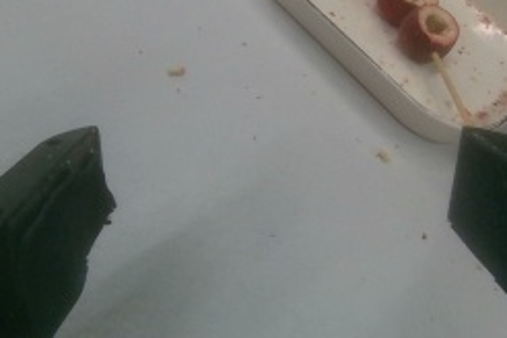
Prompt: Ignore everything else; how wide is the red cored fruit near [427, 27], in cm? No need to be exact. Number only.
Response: 3

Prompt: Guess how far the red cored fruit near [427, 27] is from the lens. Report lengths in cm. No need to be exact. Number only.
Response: 23

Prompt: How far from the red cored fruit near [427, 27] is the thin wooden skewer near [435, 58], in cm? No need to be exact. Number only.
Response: 2

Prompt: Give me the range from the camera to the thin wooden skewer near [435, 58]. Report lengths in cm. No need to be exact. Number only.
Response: 22

